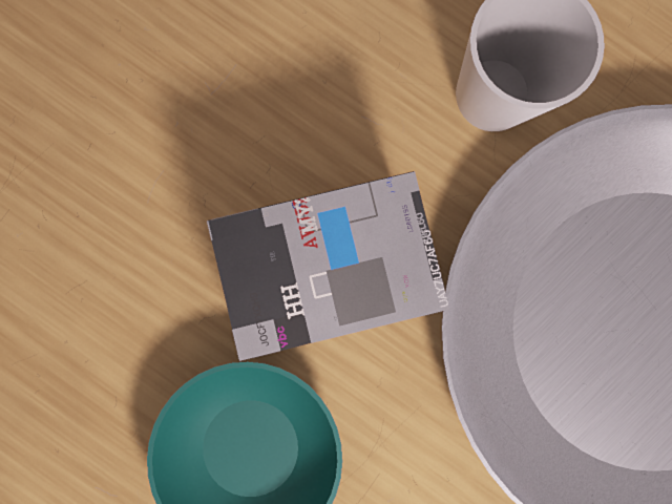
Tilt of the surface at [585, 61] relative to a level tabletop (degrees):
84
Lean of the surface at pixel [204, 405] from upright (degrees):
45
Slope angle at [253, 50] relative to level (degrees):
0
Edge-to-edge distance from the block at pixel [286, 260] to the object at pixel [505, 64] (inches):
2.2
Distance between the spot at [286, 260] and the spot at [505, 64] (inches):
8.1
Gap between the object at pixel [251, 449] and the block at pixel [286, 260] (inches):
0.2
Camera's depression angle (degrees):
86
